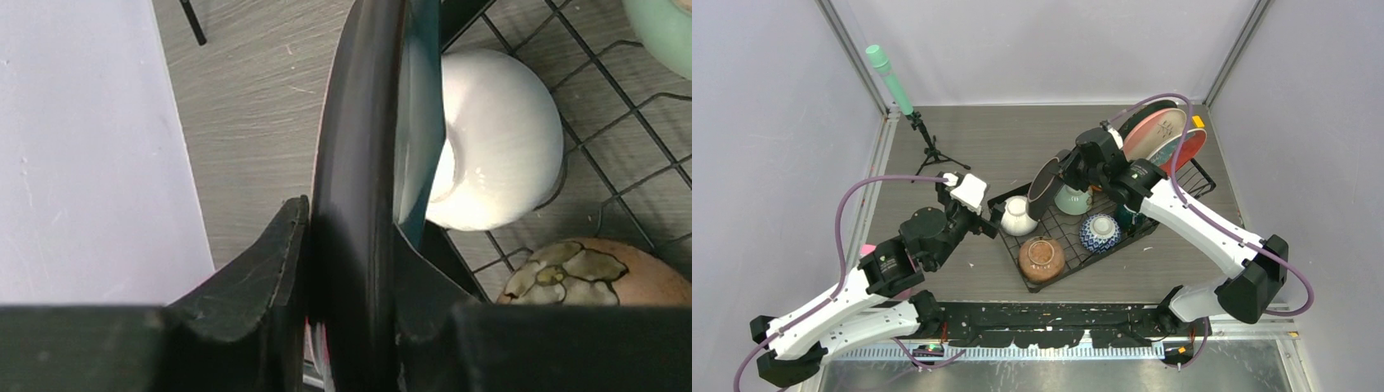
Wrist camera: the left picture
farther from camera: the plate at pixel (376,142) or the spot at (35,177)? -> the spot at (35,177)
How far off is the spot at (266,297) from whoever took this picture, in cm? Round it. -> 9 centimetres
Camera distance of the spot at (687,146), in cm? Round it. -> 30 centimetres
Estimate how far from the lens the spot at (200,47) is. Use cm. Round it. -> 62 centimetres
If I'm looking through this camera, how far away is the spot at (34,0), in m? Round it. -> 0.66 metres
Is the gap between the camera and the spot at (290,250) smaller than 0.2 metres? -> yes
